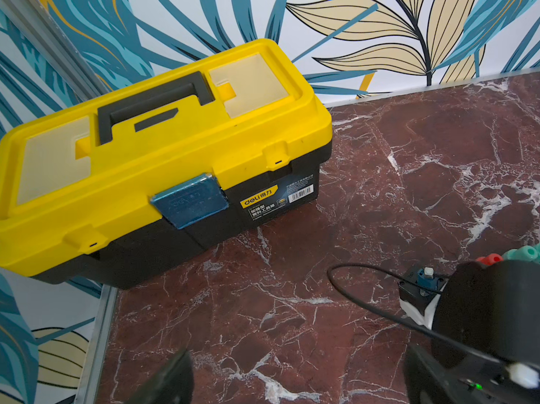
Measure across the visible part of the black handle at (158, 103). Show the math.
Actual size ≈ 12.8 cm
Opposite edges: (98, 127), (207, 84)
Apparent size = √((207 − 98)² + (127 − 84)²) = 117 px
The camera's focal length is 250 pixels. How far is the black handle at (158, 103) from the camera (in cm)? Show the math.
Distance from the camera = focal length × actual size ÷ apparent size = 250 × 12.8 ÷ 117 = 27.4 cm
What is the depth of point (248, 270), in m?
0.367
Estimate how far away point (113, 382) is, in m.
0.311
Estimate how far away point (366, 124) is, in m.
0.488
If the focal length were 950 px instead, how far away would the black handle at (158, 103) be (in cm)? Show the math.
Distance from the camera = focal length × actual size ÷ apparent size = 950 × 12.8 ÷ 117 = 103.9 cm
